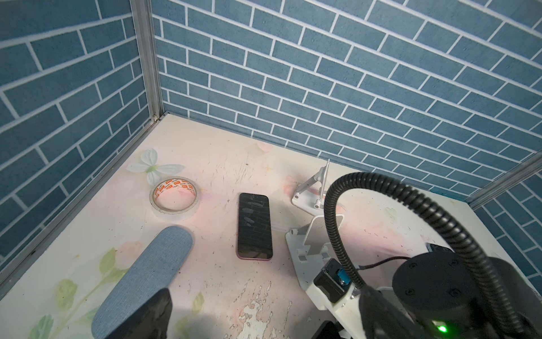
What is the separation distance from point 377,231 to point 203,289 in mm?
442

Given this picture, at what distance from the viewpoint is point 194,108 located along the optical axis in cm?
62.1

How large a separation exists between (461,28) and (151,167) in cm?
76.1

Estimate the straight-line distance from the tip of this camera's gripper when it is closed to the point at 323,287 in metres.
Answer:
0.148

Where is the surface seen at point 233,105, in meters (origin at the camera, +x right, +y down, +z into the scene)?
(-0.097, -0.234, 0.600)

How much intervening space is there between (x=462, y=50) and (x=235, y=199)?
0.631 m

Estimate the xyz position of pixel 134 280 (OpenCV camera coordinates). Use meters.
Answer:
(-0.183, 0.125, 0.269)

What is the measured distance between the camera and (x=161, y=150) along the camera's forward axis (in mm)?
485

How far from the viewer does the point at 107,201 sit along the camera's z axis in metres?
0.367

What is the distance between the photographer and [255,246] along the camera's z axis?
377 millimetres

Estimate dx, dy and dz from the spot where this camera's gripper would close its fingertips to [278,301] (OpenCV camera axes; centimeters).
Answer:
(2.6, 13.8, 23.8)

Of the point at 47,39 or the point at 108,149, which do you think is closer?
the point at 47,39

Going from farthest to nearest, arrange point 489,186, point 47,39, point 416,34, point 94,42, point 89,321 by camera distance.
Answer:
point 489,186 → point 416,34 → point 94,42 → point 47,39 → point 89,321

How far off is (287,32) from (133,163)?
467 millimetres

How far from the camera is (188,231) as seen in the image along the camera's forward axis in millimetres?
371

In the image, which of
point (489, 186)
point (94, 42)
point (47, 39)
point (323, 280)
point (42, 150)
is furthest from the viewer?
point (489, 186)

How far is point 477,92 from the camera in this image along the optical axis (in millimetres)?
505

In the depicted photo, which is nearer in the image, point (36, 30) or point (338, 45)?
point (36, 30)

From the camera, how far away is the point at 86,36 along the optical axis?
347 mm

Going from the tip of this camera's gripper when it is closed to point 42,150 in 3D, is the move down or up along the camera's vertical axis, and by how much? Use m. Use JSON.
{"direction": "up", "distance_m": 0.106}

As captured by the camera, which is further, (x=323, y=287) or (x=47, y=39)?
(x=47, y=39)

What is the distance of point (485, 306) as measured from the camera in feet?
0.328

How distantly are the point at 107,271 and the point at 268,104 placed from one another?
1.724ft

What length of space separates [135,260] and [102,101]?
33.2 centimetres

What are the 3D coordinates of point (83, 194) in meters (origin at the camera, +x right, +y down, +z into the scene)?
(-0.390, 0.017, 0.412)

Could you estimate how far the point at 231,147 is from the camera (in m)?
0.563

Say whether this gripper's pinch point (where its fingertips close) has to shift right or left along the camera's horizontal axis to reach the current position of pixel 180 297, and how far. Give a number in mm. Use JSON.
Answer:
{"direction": "left", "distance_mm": 130}
